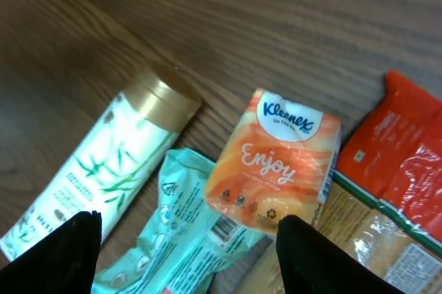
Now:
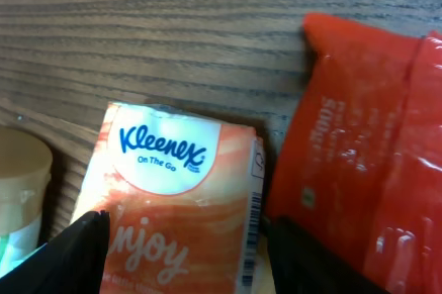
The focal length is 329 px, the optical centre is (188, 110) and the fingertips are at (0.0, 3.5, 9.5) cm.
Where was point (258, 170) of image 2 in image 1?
[338, 141]
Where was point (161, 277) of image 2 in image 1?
[280, 181]
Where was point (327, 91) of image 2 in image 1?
[392, 109]
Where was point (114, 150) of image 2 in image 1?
[260, 112]
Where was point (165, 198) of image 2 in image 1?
[286, 143]
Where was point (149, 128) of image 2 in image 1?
[280, 106]
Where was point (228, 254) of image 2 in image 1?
[317, 177]
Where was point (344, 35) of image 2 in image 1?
[408, 87]
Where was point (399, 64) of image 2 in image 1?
[431, 110]
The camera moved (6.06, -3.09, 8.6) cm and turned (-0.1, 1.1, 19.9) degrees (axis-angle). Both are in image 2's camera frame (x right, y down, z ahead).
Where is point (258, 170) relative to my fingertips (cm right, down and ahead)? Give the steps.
In image 1: (338, 141)
Lens distortion: small
Corrected for the turn = (338, 141) rotated by (0.1, -1.1, -19.9) degrees = (332, 89)
Shift in y = 89 - 170 = -81 px
Pixels from centre = 89 - 110 = -21 px
Depth = (focal length * move down - pixels from centre * move ahead) / shift = (329 * (-3.09) - (-21) * 8.6) / (-81) = (-1016.61 - (-180.6)) / (-81) = -836.01 / (-81) = 10.3 cm
Right of the camera = (x - centre x) * depth / focal length = (258 - 188) * 10.3 / 329 = 2.2 cm
Down from the camera = (y - centre y) * depth / focal length = (170 - 110) * 10.3 / 329 = 1.9 cm
Offset = (right, down, depth) - fingertips = (2.2, 1.9, 10.3) - (0.0, 3.5, 9.5) = (2.2, -1.6, 0.8) cm
Between the fingers? no
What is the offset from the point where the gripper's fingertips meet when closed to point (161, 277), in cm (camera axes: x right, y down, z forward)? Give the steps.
In image 1: (280, 181)
Lens distortion: small
Corrected for the turn = (280, 181) rotated by (0.1, -1.1, -19.9) degrees = (292, 146)
Shift in x = 292 - 161 = 131 px
Pixels from centre = 292 - 188 = 104 px
Depth = (focal length * move right - pixels from centre * move ahead) / shift = (329 * 6.06 - 104 * 8.6) / 131 = (1993.74 - 894.4) / 131 = 1099.34 / 131 = 8.4 cm
Right of the camera = (x - centre x) * depth / focal length = (161 - 188) * 8.4 / 329 = -0.7 cm
Down from the camera = (y - centre y) * depth / focal length = (277 - 110) * 8.4 / 329 = 4.3 cm
Offset = (right, down, depth) - fingertips = (-0.7, 4.3, 8.4) - (0.0, 3.5, 9.5) = (-0.7, 0.8, -1.1) cm
Between the fingers? yes
